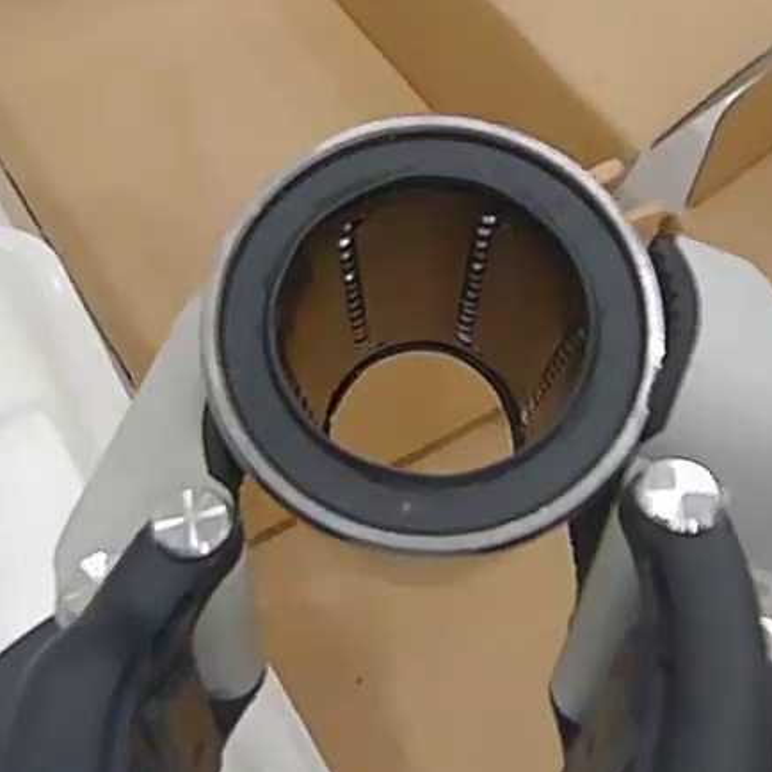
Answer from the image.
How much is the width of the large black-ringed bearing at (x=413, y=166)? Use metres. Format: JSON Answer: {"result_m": 0.051}
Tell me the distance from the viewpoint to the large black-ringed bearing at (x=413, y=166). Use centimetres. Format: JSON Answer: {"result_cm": 10.0}
